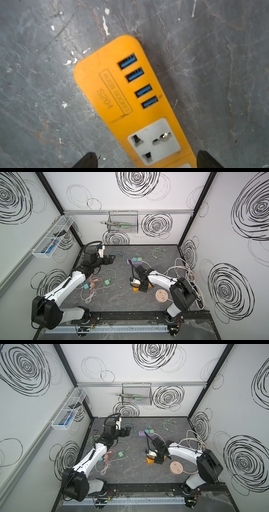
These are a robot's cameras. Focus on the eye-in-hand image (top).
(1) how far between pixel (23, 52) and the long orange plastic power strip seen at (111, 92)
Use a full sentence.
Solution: The long orange plastic power strip seen at (111, 92) lies at a distance from pixel (23, 52) of about 85 millimetres.
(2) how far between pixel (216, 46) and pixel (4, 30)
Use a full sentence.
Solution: Pixel (4, 30) lies at a distance from pixel (216, 46) of about 176 millimetres.
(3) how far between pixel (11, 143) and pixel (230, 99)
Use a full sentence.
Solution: Pixel (230, 99) lies at a distance from pixel (11, 143) of about 230 millimetres.
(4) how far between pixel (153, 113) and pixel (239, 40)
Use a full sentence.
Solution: Pixel (239, 40) lies at a distance from pixel (153, 113) of about 100 millimetres.
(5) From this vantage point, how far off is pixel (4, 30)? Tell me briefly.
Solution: Along the camera's viewing axis, pixel (4, 30) is 108 millimetres out.
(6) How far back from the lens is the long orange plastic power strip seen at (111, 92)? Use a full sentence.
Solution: The camera is separated from the long orange plastic power strip seen at (111, 92) by 86 millimetres.
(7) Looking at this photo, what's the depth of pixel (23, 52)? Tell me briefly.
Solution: Pixel (23, 52) lies at roughly 112 millimetres from the camera.
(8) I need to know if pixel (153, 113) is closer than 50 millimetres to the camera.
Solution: No.
